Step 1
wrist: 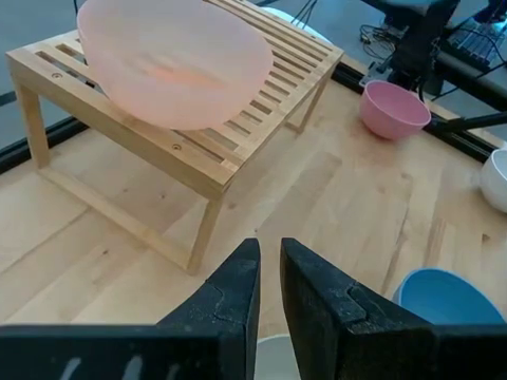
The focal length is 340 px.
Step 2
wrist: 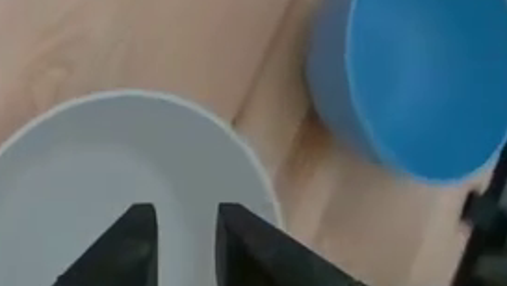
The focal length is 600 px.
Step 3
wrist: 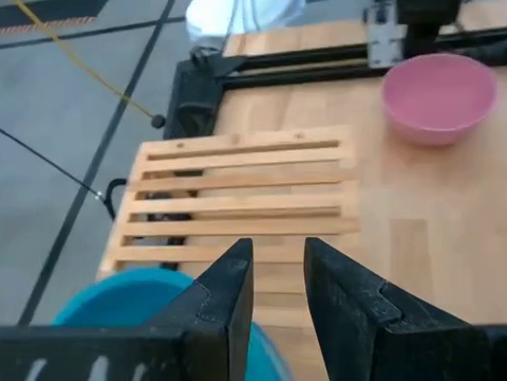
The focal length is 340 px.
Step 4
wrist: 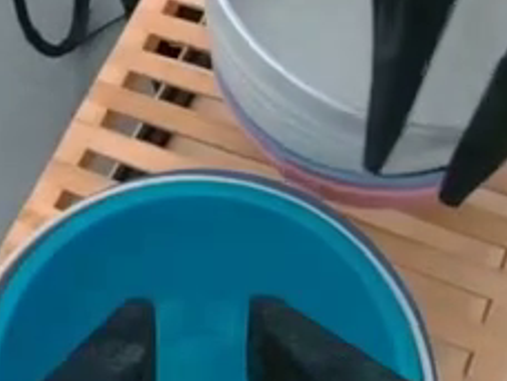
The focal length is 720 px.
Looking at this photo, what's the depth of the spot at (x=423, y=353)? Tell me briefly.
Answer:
Its depth is about 258 millimetres.
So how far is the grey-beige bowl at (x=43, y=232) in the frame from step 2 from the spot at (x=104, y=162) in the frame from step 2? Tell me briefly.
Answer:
My estimate is 49 millimetres.
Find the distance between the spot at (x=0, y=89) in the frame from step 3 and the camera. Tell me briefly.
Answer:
It's 2585 millimetres away.
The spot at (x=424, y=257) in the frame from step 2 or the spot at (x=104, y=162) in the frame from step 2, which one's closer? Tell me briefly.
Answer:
Closer: the spot at (x=104, y=162) in the frame from step 2
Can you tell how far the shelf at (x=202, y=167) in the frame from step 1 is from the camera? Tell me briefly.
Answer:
It's roughly 296 millimetres from the lens.
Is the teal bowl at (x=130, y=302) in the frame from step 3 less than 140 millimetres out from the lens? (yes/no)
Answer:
No.
